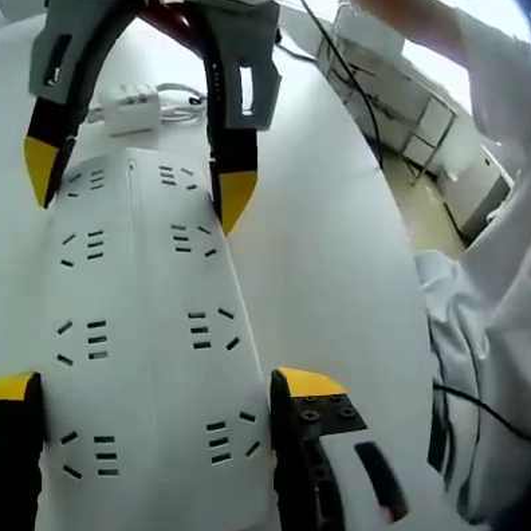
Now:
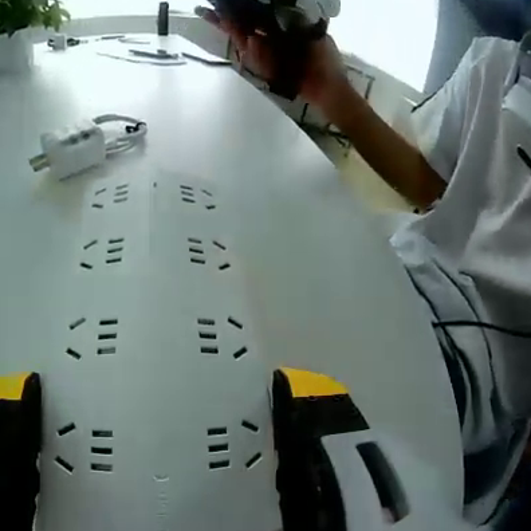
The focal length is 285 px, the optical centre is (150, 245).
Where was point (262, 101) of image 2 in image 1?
[336, 105]
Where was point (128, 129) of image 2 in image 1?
[191, 100]
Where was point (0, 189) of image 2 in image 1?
hidden
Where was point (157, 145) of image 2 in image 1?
hidden
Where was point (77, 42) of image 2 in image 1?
hidden
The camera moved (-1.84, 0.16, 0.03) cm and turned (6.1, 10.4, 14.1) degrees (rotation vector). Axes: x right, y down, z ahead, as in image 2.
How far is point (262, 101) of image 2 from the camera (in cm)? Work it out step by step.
Match in image 1: (336, 105)
Lens distortion: too large to triangulate
Estimated depth ≈ 41.2 cm
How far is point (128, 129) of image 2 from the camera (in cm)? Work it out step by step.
Match in image 1: (191, 100)
Lens distortion: too large to triangulate
Estimated depth ≈ 29.2 cm
